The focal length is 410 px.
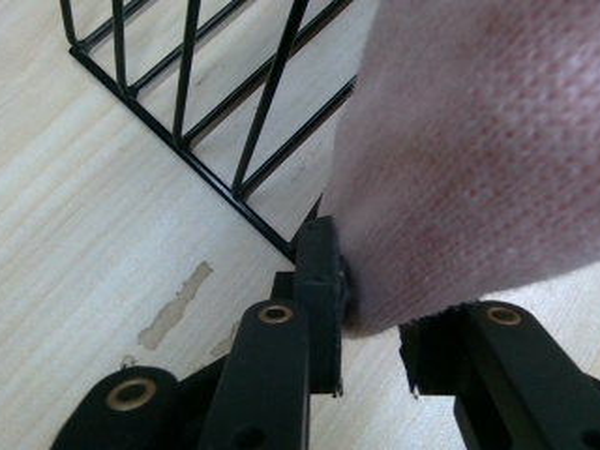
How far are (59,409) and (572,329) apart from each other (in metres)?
0.20

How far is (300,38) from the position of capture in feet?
0.61

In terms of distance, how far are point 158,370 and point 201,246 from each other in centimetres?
10.8

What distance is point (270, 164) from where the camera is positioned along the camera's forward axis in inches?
6.79

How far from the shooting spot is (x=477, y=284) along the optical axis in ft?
0.18

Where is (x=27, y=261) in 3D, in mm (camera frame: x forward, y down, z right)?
(168, 15, -108)

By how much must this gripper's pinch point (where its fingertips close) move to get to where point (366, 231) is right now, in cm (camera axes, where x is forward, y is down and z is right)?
(-4.1, -0.6, -0.6)

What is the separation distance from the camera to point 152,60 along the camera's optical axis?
18.5 centimetres

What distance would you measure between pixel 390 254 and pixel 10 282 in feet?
0.54

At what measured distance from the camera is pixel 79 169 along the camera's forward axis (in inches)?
6.89

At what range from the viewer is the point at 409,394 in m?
0.16

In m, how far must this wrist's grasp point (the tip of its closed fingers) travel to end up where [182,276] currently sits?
0.09

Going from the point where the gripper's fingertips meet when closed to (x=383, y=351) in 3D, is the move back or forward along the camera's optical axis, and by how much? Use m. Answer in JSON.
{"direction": "forward", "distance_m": 0.048}

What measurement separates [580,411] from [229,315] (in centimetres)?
13.2

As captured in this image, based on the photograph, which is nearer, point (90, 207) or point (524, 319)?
point (524, 319)

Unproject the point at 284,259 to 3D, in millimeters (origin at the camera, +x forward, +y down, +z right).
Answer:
(167, 14, -6)

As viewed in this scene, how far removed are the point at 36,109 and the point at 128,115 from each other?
3.9 centimetres

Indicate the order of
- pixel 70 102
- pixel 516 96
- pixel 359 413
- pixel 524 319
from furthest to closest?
pixel 70 102 > pixel 359 413 > pixel 524 319 > pixel 516 96

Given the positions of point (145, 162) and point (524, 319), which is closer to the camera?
point (524, 319)

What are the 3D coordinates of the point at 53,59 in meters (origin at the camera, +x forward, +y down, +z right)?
(0.186, -0.073, -0.108)

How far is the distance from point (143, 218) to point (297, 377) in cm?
13.2

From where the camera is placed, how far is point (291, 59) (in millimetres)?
184

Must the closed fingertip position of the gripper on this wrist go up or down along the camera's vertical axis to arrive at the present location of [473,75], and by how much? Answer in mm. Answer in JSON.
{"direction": "up", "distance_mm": 23}

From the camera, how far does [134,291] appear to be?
0.542 ft

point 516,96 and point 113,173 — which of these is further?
point 113,173

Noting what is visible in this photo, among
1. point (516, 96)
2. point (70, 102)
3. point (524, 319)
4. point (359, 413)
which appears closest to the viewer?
point (516, 96)

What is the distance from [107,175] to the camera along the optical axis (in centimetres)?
17.4
